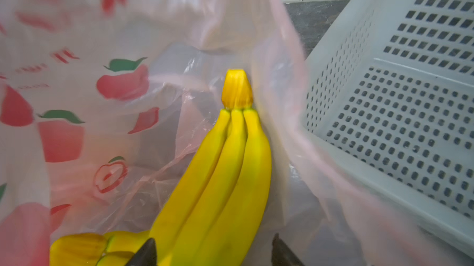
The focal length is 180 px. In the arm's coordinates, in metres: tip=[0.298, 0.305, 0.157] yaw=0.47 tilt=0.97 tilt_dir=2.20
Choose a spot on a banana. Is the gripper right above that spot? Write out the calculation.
Banana: pixel (219, 179)
Going straight down, the gripper lands at: (244, 247)
Error right in the picture ≈ -0.013 m
Error up in the picture ≈ 0.054 m
Picture right, in the arm's axes = (cos(yaw), sin(yaw)) = (cos(0.47), sin(0.47)) = (0.892, 0.453)
Picture up, in the arm's axes = (-sin(yaw), cos(yaw)) = (-0.453, 0.892)
Move = error right × picture right + error up × picture up = -0.013 × (0.892, 0.453) + 0.054 × (-0.453, 0.892) = (-0.036, 0.042) m
Target = tip + move = (0.298, 0.305) + (-0.036, 0.042) = (0.262, 0.347) m
Distance to move = √((-0.036)² + 0.042²) = 0.055 m
Lined up (within 0.02 m)? 0.055 ≥ 0.02, so no
